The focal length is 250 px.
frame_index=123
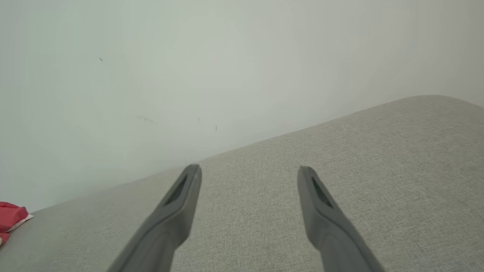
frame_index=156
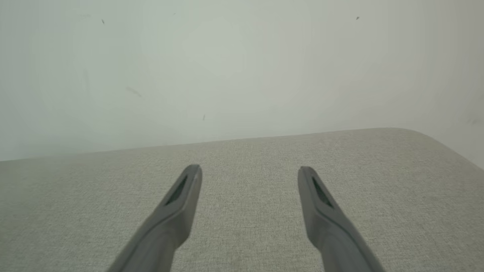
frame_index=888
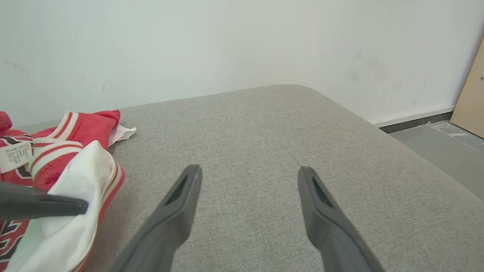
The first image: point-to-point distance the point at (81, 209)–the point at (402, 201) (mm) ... 492
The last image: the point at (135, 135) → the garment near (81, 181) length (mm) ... 175
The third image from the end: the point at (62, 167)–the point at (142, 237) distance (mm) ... 790
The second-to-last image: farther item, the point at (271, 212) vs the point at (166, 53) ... point at (166, 53)
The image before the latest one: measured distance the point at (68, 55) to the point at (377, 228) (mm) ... 701
